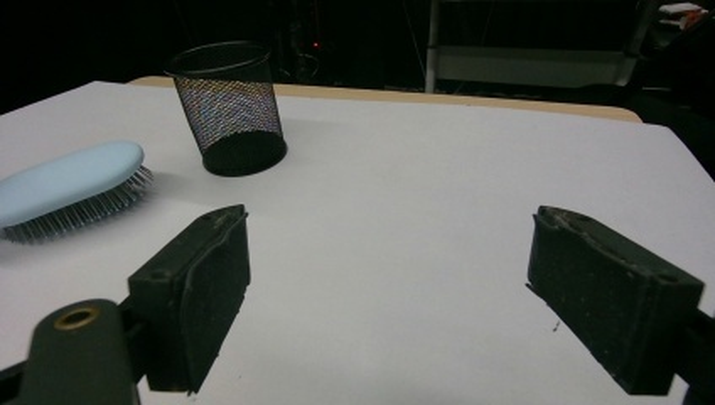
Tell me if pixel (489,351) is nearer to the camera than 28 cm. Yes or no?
yes
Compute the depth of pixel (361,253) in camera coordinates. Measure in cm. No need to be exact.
Depth: 25 cm.
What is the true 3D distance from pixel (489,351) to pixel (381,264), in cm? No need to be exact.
Roughly 8 cm.
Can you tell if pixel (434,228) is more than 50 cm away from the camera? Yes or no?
no
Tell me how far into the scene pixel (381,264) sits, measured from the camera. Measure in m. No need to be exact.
About 0.24 m.
